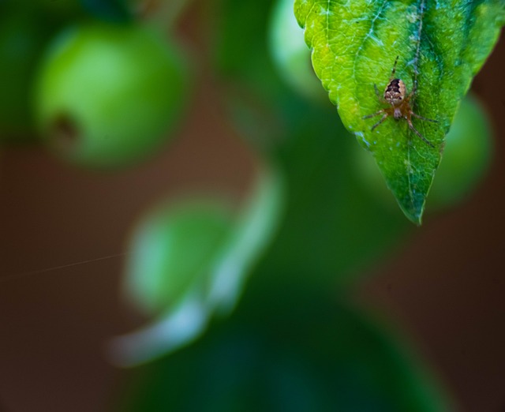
From the camera's point of view, how much farther is point (321, 256) than point (481, 127) in centimetres? Just the number. 3.4
From the camera's point of view, how much farther is point (323, 265) than the green fruit at (109, 94) in centimetres? Just the number. 3.2
So how far away from us is the blurred green leaf at (194, 267) in this picture in centimetres? Just the number. 22.8
Estimate, in the real 3D scene, the distance from the green fruit at (109, 94) to the blurred green leaf at (194, 267). Use centimetres. Just the number. 6.0
In the actual world, point (321, 256) is how far from point (323, 265) in centimetres? Just the number. 0.2
Point (144, 271) is how far from the camera in centimetres? Just the number. 23.1
Length of the straight line joining point (481, 127) and point (144, 271) in centimetres? Just the number. 8.5
